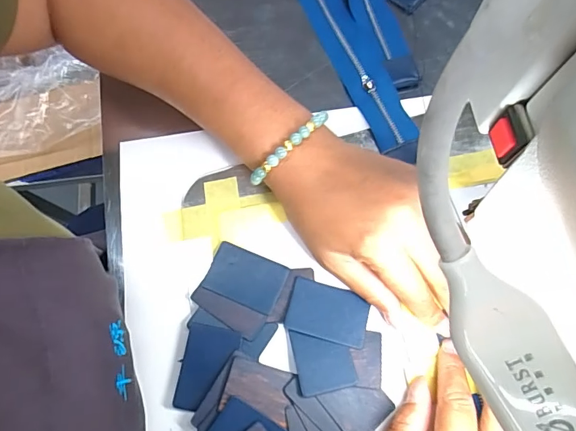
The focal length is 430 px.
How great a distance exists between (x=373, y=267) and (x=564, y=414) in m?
0.121

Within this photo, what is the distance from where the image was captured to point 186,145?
327 mm

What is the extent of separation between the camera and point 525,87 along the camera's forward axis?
152 millimetres

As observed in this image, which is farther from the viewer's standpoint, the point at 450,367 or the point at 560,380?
the point at 450,367

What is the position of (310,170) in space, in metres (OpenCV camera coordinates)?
(0.014, -0.028, 0.261)

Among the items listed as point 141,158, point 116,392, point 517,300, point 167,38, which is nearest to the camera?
point 517,300

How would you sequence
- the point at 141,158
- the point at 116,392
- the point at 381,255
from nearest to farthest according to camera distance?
the point at 116,392 < the point at 381,255 < the point at 141,158

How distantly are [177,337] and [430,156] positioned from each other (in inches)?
9.03

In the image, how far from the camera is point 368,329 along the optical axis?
28.2cm

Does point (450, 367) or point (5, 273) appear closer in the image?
point (5, 273)

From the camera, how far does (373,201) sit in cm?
24.0

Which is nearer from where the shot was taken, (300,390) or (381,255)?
(381,255)

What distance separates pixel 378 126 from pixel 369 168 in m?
0.077

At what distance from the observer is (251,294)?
0.941 ft

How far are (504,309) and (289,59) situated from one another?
27.2 cm

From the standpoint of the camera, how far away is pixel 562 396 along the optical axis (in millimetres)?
131

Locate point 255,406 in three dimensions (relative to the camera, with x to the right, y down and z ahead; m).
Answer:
(-0.020, 0.117, 0.267)

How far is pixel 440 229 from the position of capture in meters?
0.124

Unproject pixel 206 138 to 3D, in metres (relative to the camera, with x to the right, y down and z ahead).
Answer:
(-0.062, -0.059, 0.327)

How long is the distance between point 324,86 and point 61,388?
0.259m

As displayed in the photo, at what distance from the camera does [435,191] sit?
11.8 centimetres

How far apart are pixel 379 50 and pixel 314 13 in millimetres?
61

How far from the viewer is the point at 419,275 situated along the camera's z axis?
0.808 feet
